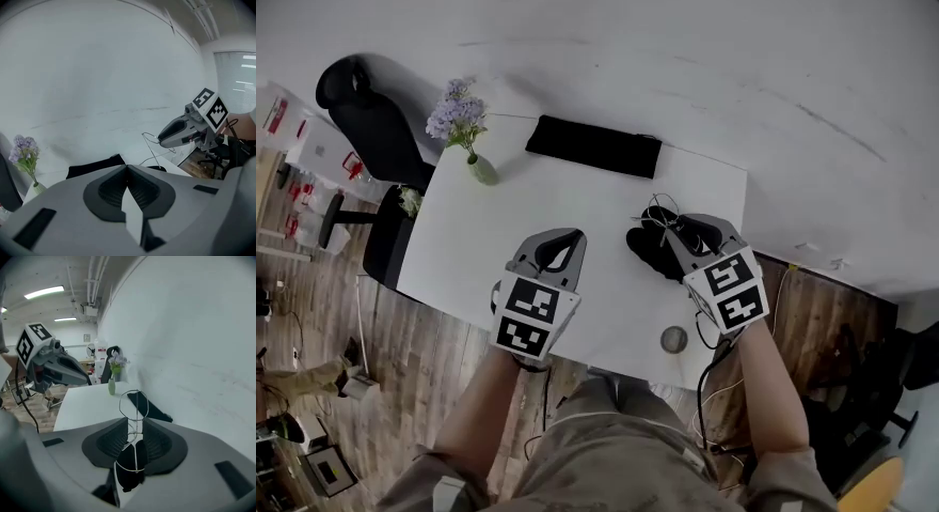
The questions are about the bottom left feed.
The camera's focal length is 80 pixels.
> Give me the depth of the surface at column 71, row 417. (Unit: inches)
14.1 in
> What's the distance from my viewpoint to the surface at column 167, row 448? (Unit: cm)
5.2 cm
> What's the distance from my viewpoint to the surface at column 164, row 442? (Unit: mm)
59 mm
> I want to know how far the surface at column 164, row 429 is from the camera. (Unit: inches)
2.7 in
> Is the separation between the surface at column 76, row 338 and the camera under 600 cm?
Yep
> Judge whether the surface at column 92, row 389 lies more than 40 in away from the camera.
Nope
